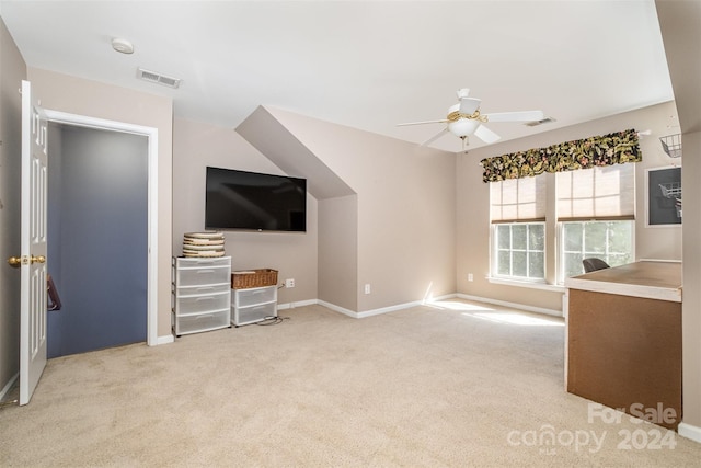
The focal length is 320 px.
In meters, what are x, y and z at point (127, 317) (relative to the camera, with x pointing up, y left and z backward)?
(-0.96, 2.56, -3.73)

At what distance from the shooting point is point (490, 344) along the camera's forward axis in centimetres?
312

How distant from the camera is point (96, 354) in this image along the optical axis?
2.83 metres

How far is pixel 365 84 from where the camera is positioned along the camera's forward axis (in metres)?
2.89

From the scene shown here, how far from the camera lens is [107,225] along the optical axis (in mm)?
3582

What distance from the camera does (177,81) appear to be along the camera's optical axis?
9.28 ft

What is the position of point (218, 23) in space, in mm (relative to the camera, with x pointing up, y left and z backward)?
(1333, 836, -2059)

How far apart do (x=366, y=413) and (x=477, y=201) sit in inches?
158

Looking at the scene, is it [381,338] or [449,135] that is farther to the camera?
[449,135]

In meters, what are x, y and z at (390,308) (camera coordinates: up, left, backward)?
(-1.02, -0.55, -4.43)

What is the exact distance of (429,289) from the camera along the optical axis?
496cm

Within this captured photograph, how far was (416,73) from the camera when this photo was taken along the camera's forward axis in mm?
2680

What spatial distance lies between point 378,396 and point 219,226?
101 inches

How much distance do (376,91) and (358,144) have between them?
1163 millimetres

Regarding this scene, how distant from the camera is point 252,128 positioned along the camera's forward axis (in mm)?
3914

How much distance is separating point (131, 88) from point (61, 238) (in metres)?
1.71

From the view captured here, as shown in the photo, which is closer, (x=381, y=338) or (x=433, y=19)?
(x=433, y=19)

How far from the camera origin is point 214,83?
2891mm

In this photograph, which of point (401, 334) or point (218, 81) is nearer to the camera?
point (218, 81)

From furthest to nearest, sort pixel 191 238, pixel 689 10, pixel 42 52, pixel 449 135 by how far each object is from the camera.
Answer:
pixel 449 135, pixel 191 238, pixel 42 52, pixel 689 10

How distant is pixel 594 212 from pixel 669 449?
292 centimetres

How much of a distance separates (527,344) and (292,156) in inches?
130

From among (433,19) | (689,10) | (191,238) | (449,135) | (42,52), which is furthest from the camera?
(449,135)
